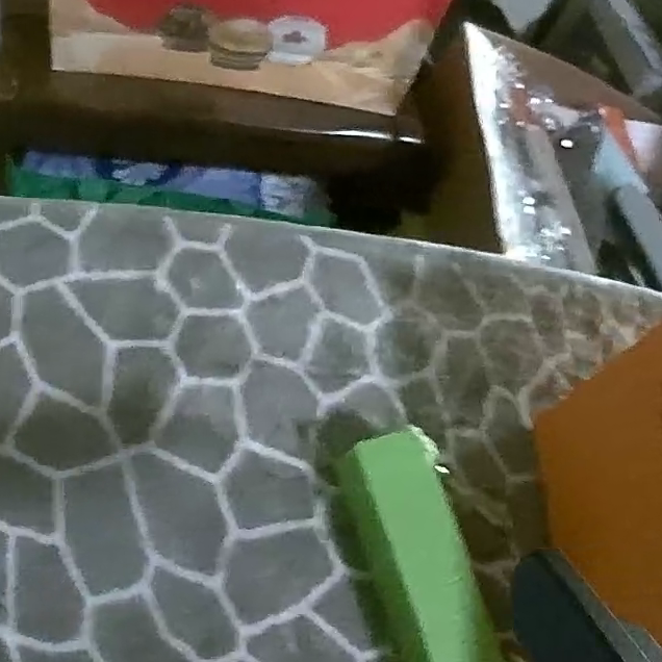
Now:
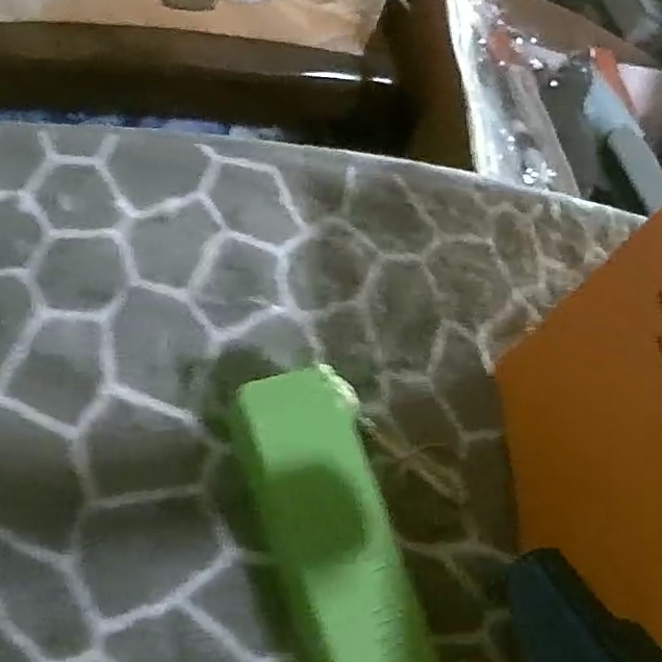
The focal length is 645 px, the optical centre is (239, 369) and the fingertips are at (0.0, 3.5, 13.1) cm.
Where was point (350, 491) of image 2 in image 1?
[435, 523]
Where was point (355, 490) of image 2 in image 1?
[439, 522]
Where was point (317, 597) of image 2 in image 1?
[416, 603]
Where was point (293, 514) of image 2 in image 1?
[397, 541]
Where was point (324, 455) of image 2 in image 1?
[417, 496]
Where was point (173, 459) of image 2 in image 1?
[296, 499]
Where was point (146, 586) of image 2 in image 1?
[277, 599]
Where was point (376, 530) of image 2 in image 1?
[454, 552]
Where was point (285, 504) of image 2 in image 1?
[391, 534]
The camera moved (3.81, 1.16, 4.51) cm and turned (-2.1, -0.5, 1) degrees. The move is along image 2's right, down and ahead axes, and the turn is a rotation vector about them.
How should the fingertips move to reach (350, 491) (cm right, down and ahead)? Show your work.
Match in image 1: (435, 523)
Lens distortion: too large to triangulate
Depth ≈ 14.7 cm
Right of the camera = (x − centre x) × depth ÷ focal length = (350 − 239) × 14.7 ÷ 645 = 2.5 cm
Down from the camera = (y − centre y) × depth ÷ focal length = (491 − 369) × 14.7 ÷ 645 = 2.8 cm
From the fingertips = (right, down, depth) − fingertips = (2.5, 2.8, 14.7) − (0.0, 3.5, 13.1) = (2.5, -0.7, 1.6) cm
Is that point where the fingertips would close? no
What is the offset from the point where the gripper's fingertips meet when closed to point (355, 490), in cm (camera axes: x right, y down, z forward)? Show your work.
Match in image 1: (439, 522)
Lens distortion: too large to triangulate
Depth ≈ 14.7 cm
Right of the camera = (x − centre x) × depth ÷ focal length = (355 − 239) × 14.7 ÷ 645 = 2.6 cm
Down from the camera = (y − centre y) × depth ÷ focal length = (490 − 369) × 14.7 ÷ 645 = 2.8 cm
From the fingertips = (right, down, depth) − fingertips = (2.6, 2.8, 14.7) − (0.0, 3.5, 13.1) = (2.6, -0.7, 1.6) cm
Is that point where the fingertips would close? no
